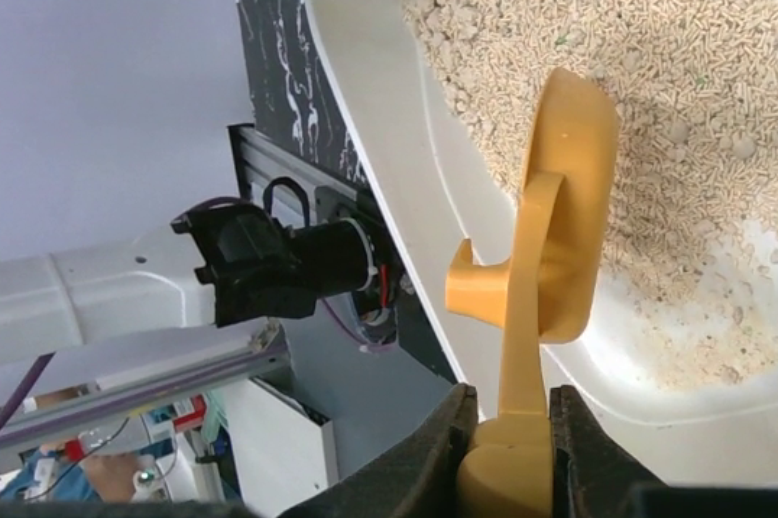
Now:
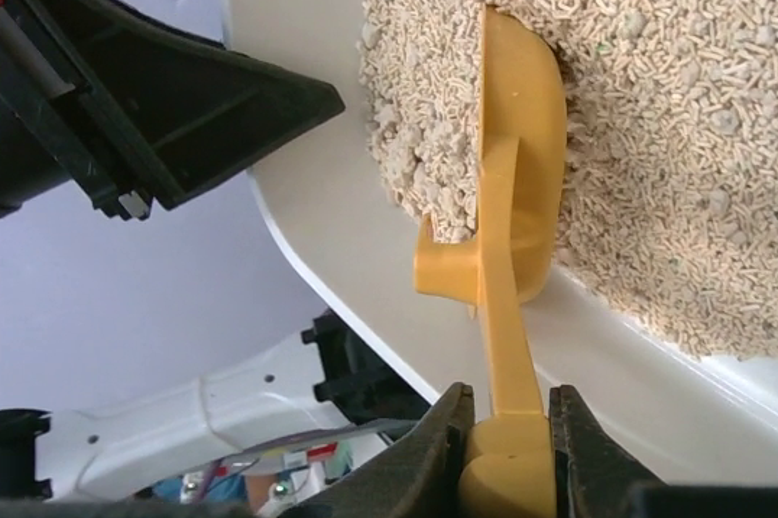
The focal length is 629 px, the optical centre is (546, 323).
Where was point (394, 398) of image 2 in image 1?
[268, 291]
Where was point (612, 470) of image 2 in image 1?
on the gripper
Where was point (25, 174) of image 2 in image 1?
out of view
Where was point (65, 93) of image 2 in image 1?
out of view
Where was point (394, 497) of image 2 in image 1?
on the gripper
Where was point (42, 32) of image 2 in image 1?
out of view
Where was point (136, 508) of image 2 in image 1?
on the gripper
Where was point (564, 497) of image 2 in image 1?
on the gripper
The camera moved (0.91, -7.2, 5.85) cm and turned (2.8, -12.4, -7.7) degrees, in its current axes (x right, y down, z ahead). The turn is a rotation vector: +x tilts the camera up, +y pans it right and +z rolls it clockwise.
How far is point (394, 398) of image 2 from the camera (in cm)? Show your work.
Same point in image 1: (268, 291)
Lens distortion: small
Without the rotation = (268, 291) rotated by (-2.8, 12.4, 7.7) degrees = (423, 297)
Parallax in y = 297 - 398 = -101 px
Pixels from centre = 297 - 323 = -26 px
Depth = (focal length * move down - pixels from centre * move ahead) / parallax = (629 * (-7.2) - (-26) * 5.85) / (-101) = (-4528.8 - (-152.1)) / (-101) = -4376.7 / (-101) = 43.3 cm
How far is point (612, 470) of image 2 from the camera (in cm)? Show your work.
Same point in image 1: it moves with the camera, so can't triangulate
Estimated depth ~ 9.0 cm
